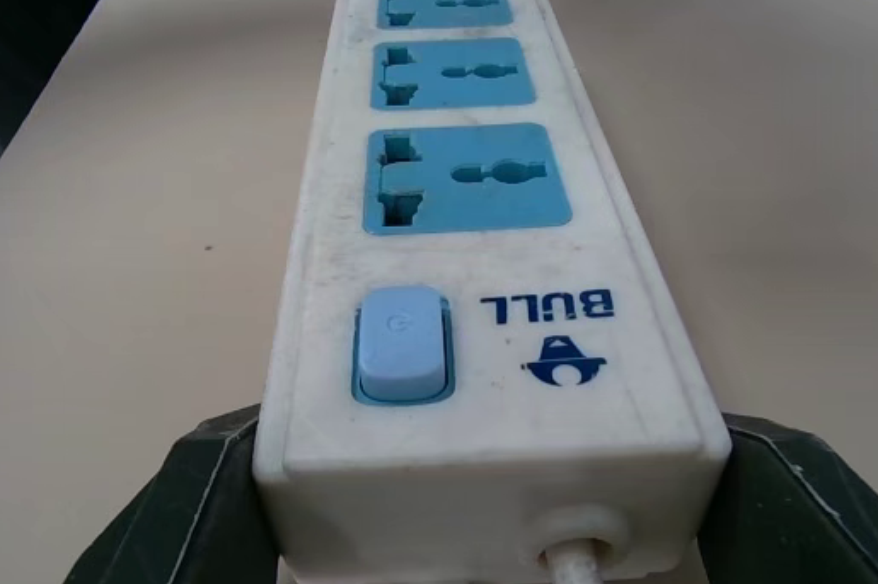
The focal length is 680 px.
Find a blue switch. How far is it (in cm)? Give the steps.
Position in the image: (399, 363)
Edge pixels: (357, 344), (445, 344)
Apparent size = 445 - 357 = 88 px
Physical size ≈ 1.1 cm
Depth = focal length × physical size / apparent size = 680 × 1.1 / 88 = 8.5 cm
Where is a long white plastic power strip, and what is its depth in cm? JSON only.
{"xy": [415, 486], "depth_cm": 7.7}
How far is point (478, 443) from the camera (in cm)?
7.6
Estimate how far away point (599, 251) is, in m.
0.098
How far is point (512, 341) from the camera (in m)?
0.086
